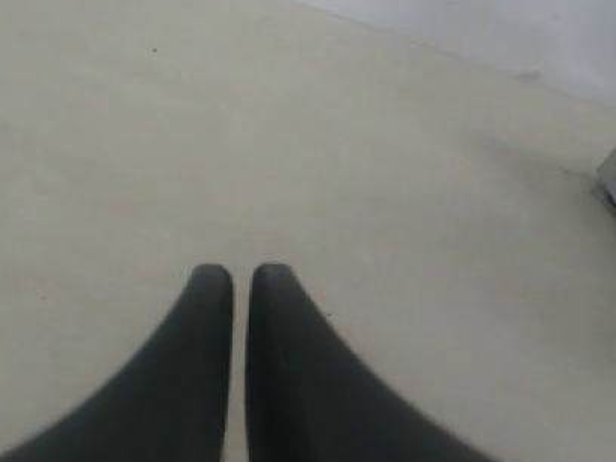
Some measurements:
Which is nearer in depth, the surface at 349,82 or the surface at 197,133?
[A] the surface at 197,133
[B] the surface at 349,82
=> A
Which is nearer in depth, the surface at 326,432 or the surface at 11,44?
[A] the surface at 11,44
[B] the surface at 326,432
=> B
Could you estimate how far the surface at 406,317 is from the camera?
[A] 41.2cm
[B] 98.0cm
[C] 26.8cm
[D] 63.6cm
=> A
how far is it the surface at 197,133 to the surface at 3,92
[A] 17.7cm
[B] 26.8cm
[C] 11.7cm
[D] 7.7cm
=> C
Range to the surface at 3,92?
[A] 41.1cm
[B] 24.3cm
=> A
Compute the norm of the vector from the surface at 326,432 to the surface at 349,82.
[A] 34.7cm
[B] 54.1cm
=> B
